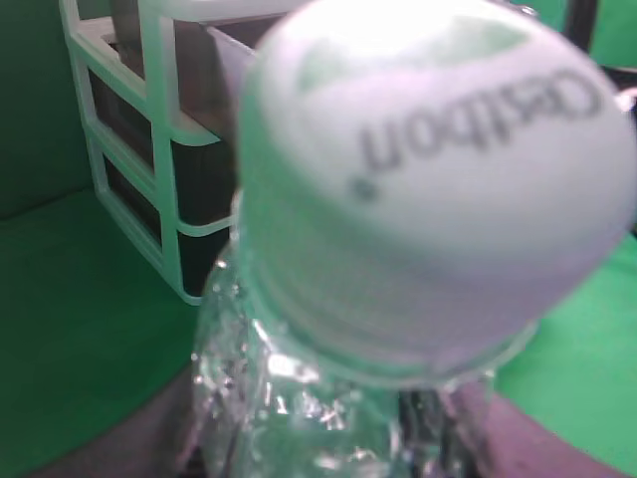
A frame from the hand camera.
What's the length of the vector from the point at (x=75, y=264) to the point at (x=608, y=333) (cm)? 56.7 centimetres.
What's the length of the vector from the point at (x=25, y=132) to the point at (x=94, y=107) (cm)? 7.4 centimetres.
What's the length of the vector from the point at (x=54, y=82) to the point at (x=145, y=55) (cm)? 20.9 centimetres.
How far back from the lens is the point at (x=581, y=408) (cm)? 45.4 centimetres.
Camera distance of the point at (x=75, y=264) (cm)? 51.2 centimetres.
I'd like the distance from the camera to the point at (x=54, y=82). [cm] 50.9 centimetres.
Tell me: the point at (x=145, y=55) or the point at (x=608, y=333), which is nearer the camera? The point at (x=145, y=55).
